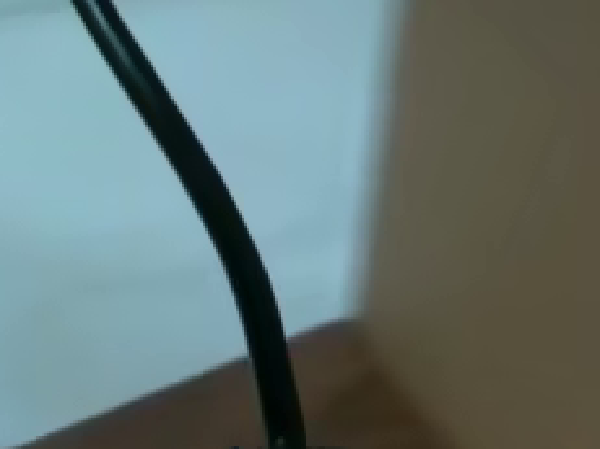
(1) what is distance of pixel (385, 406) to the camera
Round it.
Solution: about 71 cm
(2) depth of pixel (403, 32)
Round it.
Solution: about 60 cm
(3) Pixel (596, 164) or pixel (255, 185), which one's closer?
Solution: pixel (596, 164)
